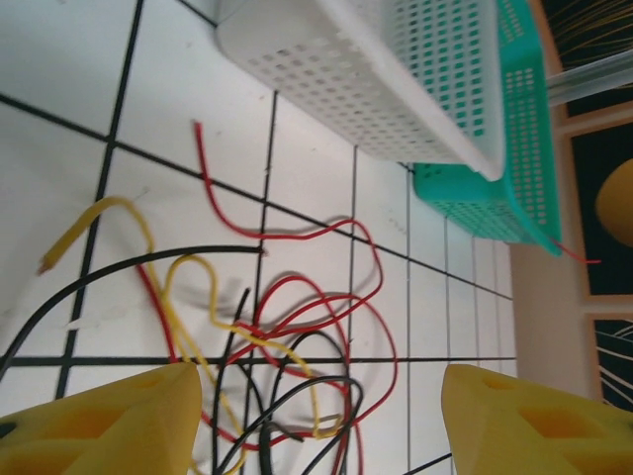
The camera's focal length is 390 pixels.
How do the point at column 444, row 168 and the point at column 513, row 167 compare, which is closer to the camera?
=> The point at column 444, row 168
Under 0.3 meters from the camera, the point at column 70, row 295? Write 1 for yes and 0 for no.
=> 1
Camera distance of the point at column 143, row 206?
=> Approximately 0.194 meters
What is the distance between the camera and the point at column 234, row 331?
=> Approximately 0.217 meters
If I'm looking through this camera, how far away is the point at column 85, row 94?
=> Approximately 0.178 meters
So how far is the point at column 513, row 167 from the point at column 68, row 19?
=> Approximately 0.561 meters
